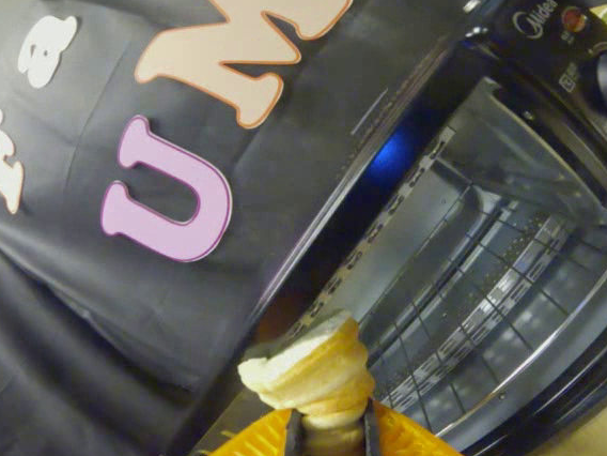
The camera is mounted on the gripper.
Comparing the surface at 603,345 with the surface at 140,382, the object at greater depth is the surface at 140,382.
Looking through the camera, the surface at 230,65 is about 568 mm away.
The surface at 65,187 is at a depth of 716 mm.
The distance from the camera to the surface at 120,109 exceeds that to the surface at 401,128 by 516 mm.
